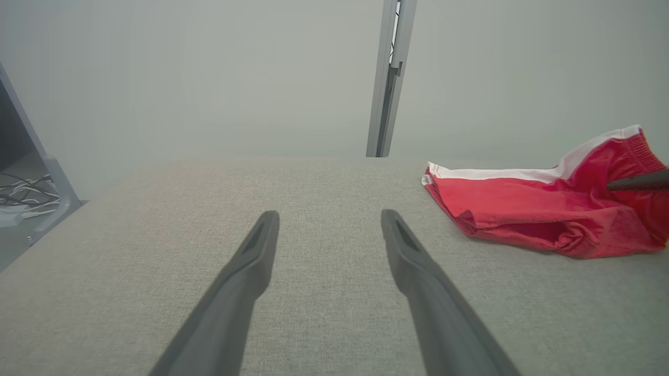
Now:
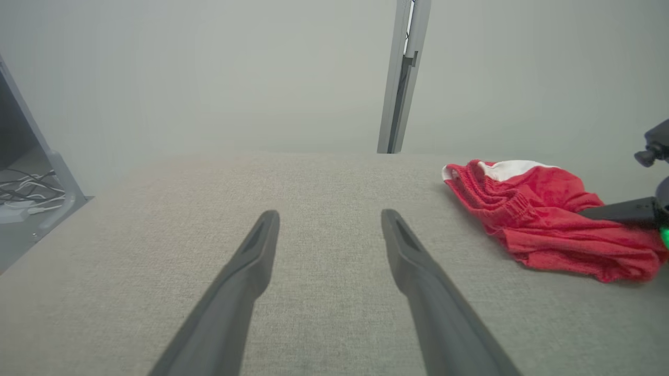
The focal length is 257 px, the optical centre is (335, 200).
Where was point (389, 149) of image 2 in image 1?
[377, 154]
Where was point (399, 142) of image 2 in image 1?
[387, 147]
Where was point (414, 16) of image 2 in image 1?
[399, 27]
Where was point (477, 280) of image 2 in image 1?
[445, 265]
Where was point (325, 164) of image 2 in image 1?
[314, 166]
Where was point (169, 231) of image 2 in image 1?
[167, 225]
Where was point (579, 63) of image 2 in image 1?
[554, 73]
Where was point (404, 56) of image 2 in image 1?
[390, 66]
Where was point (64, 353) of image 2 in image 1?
[72, 330]
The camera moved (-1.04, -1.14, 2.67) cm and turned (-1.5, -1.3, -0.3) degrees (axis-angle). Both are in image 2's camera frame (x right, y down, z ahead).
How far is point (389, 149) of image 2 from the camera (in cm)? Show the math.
Same point in image 1: (377, 154)
Lens distortion: small
Without the rotation = (377, 154) rotated by (1.5, 1.3, 0.3) degrees = (383, 147)
Disparity in x = 383 − 389 = -6 px, too small to triangulate
Depth by eye ≈ 74.3 cm
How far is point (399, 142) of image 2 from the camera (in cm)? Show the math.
Same point in image 1: (387, 147)
Lens distortion: small
Without the rotation = (387, 147) rotated by (1.5, 1.3, 0.3) degrees = (394, 140)
Disparity in x = 394 − 399 = -5 px, too small to triangulate
Depth by eye ≈ 73.2 cm
